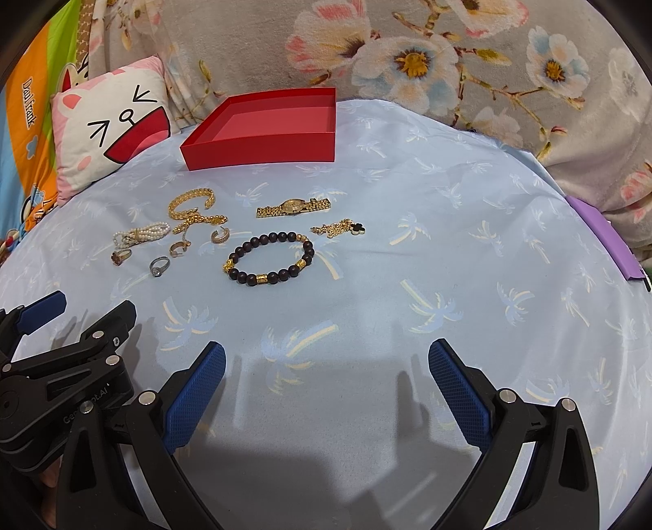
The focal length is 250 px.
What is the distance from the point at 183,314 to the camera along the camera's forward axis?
0.157 meters

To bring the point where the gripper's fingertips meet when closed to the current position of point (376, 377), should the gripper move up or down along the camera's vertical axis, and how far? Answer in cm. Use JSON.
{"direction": "down", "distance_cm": 2.2}

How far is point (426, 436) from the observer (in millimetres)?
107

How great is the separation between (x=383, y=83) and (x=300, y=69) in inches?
7.07

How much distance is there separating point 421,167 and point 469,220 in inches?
5.08

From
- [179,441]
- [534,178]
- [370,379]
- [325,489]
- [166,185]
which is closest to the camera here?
[179,441]

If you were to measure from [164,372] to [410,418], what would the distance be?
14.8 centimetres

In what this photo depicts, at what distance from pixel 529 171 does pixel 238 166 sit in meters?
0.529

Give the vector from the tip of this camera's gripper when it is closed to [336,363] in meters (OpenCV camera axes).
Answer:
(0.004, 0.014, 0.010)

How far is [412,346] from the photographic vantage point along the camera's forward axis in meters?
0.146

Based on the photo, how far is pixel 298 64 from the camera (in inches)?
15.64

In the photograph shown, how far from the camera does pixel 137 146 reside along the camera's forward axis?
41.3 centimetres

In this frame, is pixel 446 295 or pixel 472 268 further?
pixel 472 268

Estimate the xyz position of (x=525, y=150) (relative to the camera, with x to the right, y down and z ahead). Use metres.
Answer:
(0.444, -0.278, 0.383)

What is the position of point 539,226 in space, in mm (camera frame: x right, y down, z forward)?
(293, -66, 253)

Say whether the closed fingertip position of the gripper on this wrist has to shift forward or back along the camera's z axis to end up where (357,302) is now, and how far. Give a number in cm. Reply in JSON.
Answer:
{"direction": "forward", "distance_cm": 4.1}

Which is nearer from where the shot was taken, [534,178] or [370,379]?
[370,379]

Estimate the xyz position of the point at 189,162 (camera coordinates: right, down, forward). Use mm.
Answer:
(-220, -179, 330)

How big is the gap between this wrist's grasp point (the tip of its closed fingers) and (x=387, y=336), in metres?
0.043

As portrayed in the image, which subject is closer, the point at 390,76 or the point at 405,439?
the point at 405,439

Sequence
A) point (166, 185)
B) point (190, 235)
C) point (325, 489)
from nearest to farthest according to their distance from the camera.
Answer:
1. point (325, 489)
2. point (190, 235)
3. point (166, 185)

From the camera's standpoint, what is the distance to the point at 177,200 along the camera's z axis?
10.42 inches

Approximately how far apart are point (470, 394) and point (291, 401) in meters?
0.090

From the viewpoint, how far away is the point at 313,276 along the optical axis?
0.187 m

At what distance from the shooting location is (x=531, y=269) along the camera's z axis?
0.649 feet

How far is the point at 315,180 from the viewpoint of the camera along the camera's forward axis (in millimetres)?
299

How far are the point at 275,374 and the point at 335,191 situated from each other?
21.5cm
